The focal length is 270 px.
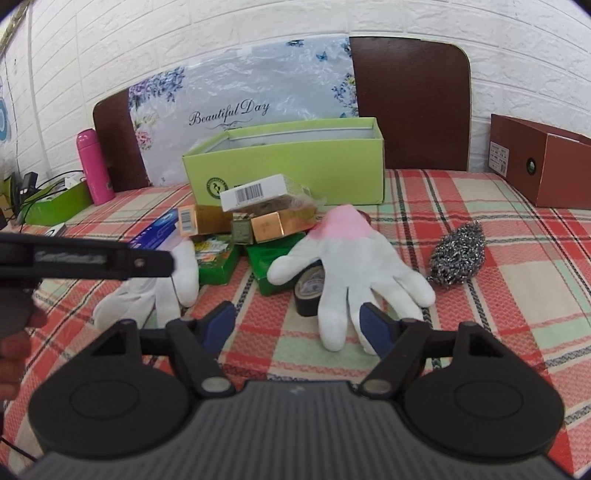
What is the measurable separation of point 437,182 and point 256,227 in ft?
0.970

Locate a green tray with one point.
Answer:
(55, 203)

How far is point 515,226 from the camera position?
0.263 meters

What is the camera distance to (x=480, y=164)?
0.446m

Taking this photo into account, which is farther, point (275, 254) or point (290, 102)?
point (290, 102)

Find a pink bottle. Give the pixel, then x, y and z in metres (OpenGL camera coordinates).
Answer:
(92, 166), at (-0.502, 0.179, -0.526)

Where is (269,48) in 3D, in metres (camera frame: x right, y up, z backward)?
(-0.047, 0.335, -0.398)

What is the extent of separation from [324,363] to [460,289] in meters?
0.136

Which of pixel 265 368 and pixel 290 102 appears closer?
pixel 265 368

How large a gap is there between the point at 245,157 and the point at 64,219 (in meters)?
0.526

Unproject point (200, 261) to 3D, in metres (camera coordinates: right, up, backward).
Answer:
(-0.093, -0.022, -0.256)

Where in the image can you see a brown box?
(543, 159)

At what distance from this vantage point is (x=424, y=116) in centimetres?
40.8

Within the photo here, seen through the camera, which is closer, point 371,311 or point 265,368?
point 371,311

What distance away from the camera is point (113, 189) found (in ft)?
1.950

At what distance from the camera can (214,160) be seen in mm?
357

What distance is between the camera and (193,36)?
415 millimetres

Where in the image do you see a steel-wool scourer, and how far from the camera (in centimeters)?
(458,255), 19.8 centimeters

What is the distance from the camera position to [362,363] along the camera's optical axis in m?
0.167

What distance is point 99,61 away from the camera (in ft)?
1.494

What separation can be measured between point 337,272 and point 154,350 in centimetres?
16.7
